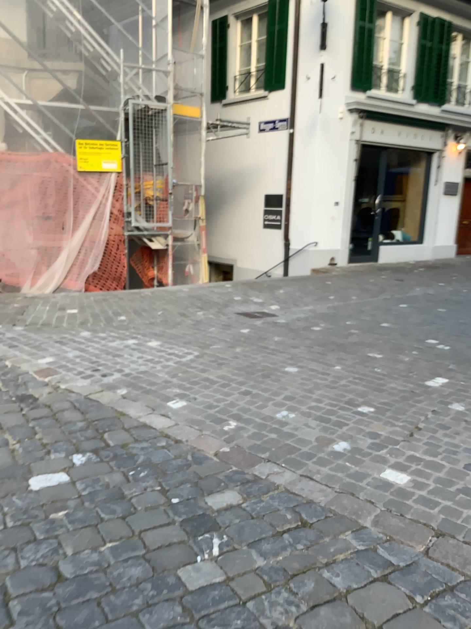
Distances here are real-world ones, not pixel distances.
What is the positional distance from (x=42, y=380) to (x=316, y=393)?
1875 mm

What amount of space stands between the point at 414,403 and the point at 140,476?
1.82 m

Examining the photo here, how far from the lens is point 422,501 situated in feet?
7.27

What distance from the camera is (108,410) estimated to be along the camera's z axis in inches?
124

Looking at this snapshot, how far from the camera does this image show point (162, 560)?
181cm

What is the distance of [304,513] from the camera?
214cm

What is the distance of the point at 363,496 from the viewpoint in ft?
7.42

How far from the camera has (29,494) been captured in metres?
2.22

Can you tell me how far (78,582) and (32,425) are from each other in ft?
4.50

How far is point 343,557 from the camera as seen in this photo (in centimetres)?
186

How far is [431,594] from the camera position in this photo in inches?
66.8

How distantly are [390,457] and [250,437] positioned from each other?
72 cm

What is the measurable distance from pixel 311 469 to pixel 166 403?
114cm

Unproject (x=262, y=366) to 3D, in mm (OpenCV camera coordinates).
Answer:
(216, 452, 4066)

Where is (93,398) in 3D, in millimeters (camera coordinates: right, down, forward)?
(-897, 573, 3340)

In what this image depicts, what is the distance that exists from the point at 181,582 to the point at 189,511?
448 millimetres

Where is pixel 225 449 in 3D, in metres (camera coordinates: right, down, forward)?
(-0.05, 0.73, 2.69)

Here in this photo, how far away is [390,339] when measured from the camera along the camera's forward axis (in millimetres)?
4934
